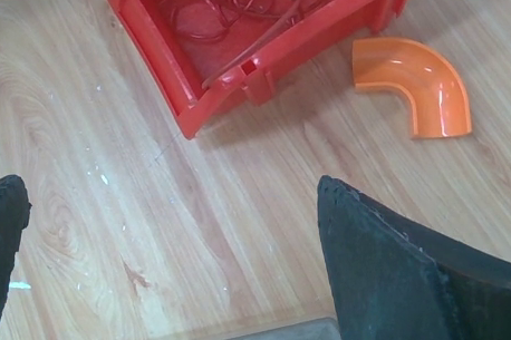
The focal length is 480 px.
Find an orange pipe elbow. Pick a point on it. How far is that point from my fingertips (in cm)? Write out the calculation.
Where the fingertips would meet: pixel (166, 190), depth ≈ 14.9 cm
Orange pipe elbow: pixel (398, 67), depth ≈ 29.9 cm
Ahead = object depth − fingertip depth = 29.9 − 14.9 = 15.0 cm
Right of the fingertips ≈ 14.0 cm
Down from the fingertips ≈ -5.9 cm
Straight-line distance = √(ahead² + right² + down²) = √(15.0² + 14.0² + (-5.9)²) = 21.3 cm
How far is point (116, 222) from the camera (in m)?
0.345
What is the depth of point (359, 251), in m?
0.108
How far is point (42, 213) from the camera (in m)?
0.362
